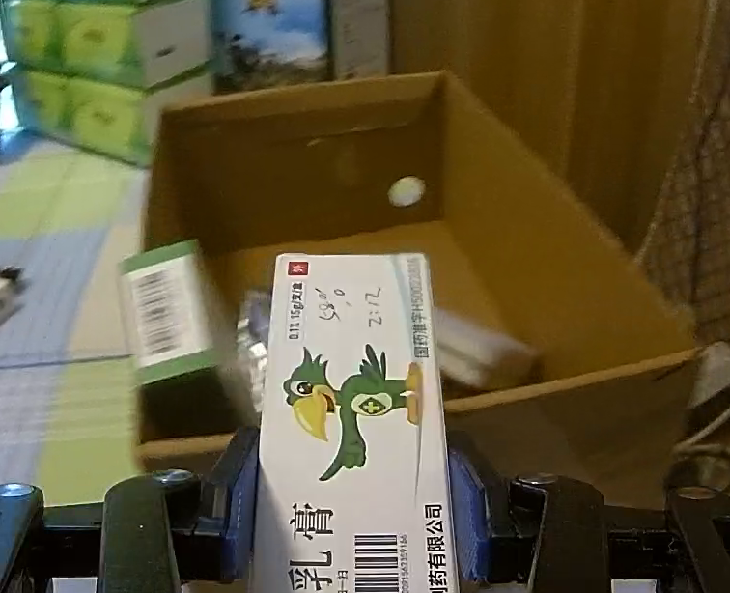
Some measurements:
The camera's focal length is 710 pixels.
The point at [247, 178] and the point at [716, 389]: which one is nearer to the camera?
the point at [247, 178]
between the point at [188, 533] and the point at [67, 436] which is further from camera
the point at [67, 436]
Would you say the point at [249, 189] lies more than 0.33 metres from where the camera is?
yes
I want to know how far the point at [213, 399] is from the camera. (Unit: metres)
0.261 metres
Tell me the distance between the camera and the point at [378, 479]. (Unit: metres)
0.125 metres
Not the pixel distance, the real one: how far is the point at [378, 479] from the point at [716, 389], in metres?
0.727 metres
